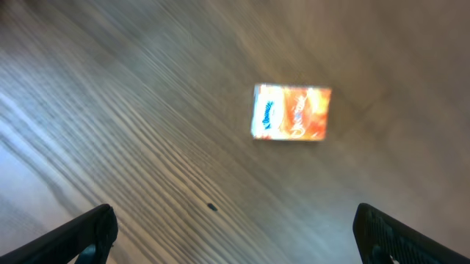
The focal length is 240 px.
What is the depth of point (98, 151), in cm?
23.8
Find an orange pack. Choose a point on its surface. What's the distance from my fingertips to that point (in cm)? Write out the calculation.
Where the fingertips would meet: pixel (233, 216), depth ~ 9.5 cm
Orange pack: pixel (291, 106), depth ~ 23.1 cm
Forward = object depth - fingertip depth = 23.1 - 9.5 = 13.6 cm
Right of the fingertips ~ 5.4 cm
Down from the fingertips ~ -5.9 cm
Distance = sqrt(forward**2 + right**2 + down**2) = sqrt(13.6**2 + 5.4**2 + (-5.9)**2) = 15.8 cm
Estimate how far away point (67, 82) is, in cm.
22.6
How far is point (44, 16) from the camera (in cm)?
21.6
